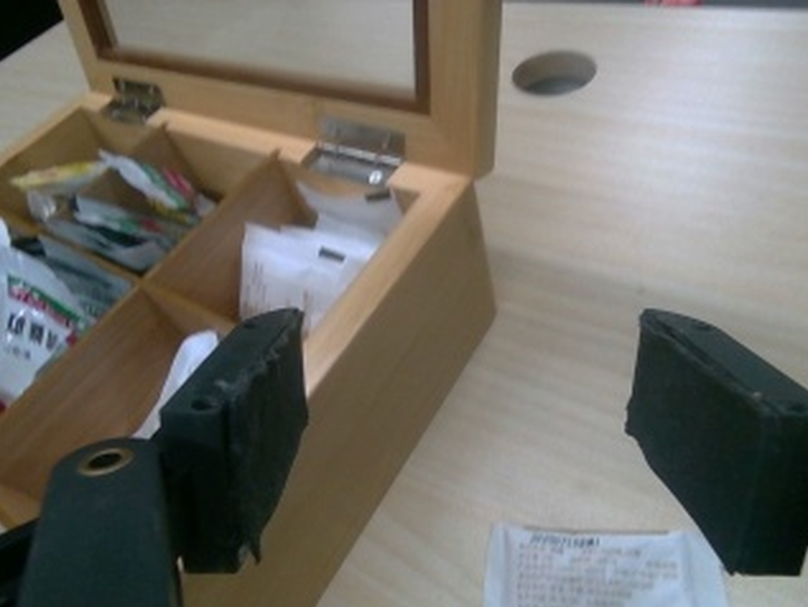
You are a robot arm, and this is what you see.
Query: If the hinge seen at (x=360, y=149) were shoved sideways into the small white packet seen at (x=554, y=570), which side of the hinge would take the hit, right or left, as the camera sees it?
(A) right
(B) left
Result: (A) right
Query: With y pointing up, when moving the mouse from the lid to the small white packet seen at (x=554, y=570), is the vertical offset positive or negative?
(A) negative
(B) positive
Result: (A) negative
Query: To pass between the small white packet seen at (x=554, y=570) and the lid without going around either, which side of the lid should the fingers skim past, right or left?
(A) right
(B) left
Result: (A) right
